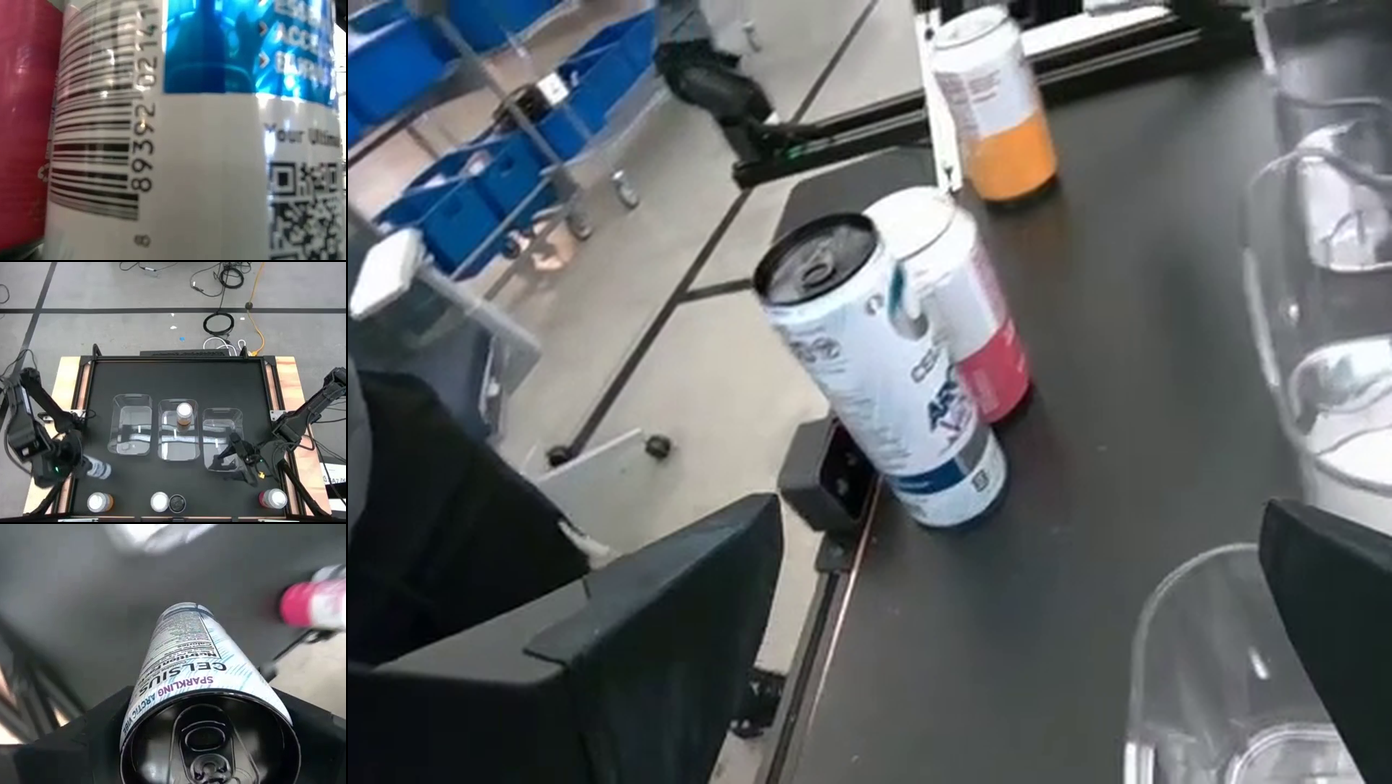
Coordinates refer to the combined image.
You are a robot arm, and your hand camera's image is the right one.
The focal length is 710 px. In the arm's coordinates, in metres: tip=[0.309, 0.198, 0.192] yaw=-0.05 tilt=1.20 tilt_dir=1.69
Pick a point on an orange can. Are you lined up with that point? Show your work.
Orange can: at (988, 98)
Going straight down, the gripper lands at: (1162, 736)
Error right in the picture ≈ -0.031 m
Error up in the picture ≈ 0.421 m
Picture right, in the arm's axes = (cos(yaw), sin(yaw)) = (cos(-0.05), sin(-0.05)) = (0.999, -0.050)
Picture up, in the arm's axes = (-sin(yaw), cos(yaw)) = (0.050, 0.999)
Move = error right × picture right + error up × picture up = -0.031 × (0.999, -0.050) + 0.421 × (0.050, 0.999) = (-0.010, 0.422) m
Target = tip + move = (0.309, 0.198) + (-0.010, 0.422) = (0.299, 0.620) m
Distance to move = √((-0.010)² + 0.422²) = 0.422 m
Lined up (within 0.02 m)? 0.422 ≥ 0.02, so no
